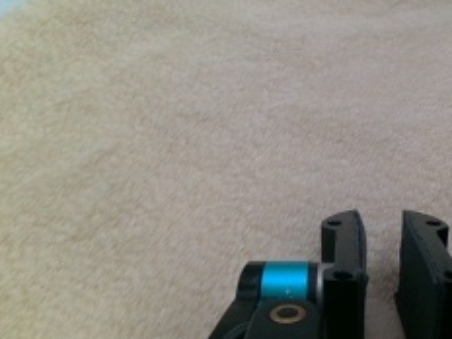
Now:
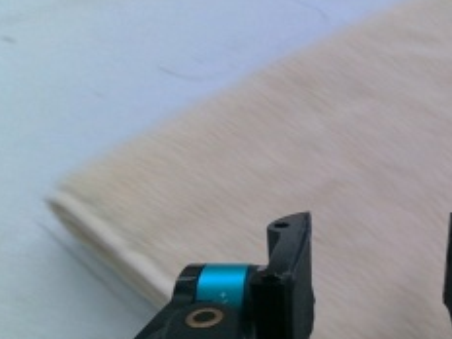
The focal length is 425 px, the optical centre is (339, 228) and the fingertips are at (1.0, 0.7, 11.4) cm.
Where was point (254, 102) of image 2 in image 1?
[4, 56]
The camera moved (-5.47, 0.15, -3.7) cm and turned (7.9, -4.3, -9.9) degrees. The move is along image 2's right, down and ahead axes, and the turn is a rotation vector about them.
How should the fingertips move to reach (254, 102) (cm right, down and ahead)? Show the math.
Same point in image 1: (4, 56)
Lens distortion: small
With the camera's turn undone = (4, 56) rotated by (-7.9, 4.3, 9.9) degrees = (93, 81)
Disparity in x = 93 - 254 = -161 px
Pixels from centre = 93 - 339 = -246 px
Depth = (focal length · move right - pixels from centre · move ahead) / disparity = (425 · (-5.47) - (-246) · (-3.7)) / (-161) = (-2324.75 - 910.2) / (-161) = -3234.95 / (-161) = 20.1 cm
Right of the camera = (x - centre x) · depth / focal length = (254 - 339) · 20.1 / 425 = -4.0 cm
Down from the camera = (y - centre y) · depth / focal length = (102 - 228) · 20.1 / 425 = -6.0 cm
Offset = (right, down, depth) - fingertips = (-4.0, -6.0, 20.1) - (1.0, 0.7, 11.4) = (-5.0, -6.7, 8.7) cm
If I closed now, would that point be between the fingertips? no
